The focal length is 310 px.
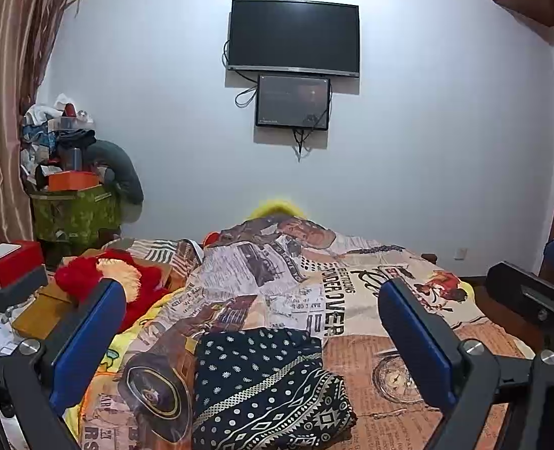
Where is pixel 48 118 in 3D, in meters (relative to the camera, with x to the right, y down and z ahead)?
(-1.420, -0.635, 1.458)

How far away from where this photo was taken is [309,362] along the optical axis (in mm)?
456

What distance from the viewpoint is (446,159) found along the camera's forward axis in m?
1.717

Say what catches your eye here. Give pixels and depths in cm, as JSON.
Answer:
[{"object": "TV", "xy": [292, 38], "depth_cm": 149.4}, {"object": "newspaper-print bedspread", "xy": [352, 314], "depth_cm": 65.1}, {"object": "dark dotted garment", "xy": [267, 394], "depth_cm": 38.8}]

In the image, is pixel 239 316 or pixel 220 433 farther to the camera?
pixel 239 316

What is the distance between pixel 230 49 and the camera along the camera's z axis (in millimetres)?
1523

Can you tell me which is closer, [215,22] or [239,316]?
[239,316]

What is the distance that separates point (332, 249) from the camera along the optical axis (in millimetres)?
1007

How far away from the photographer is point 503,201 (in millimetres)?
1773

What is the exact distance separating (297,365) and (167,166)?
1608mm

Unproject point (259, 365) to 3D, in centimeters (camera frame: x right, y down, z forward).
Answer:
(-2.4, 21.8, 44.5)

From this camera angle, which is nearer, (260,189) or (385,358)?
(385,358)

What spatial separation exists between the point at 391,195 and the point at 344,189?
301mm

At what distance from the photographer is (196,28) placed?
1536 mm

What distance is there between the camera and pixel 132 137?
172.7cm

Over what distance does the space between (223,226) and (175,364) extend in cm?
144.0

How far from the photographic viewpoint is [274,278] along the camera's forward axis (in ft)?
2.827

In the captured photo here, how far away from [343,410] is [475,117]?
1998 millimetres
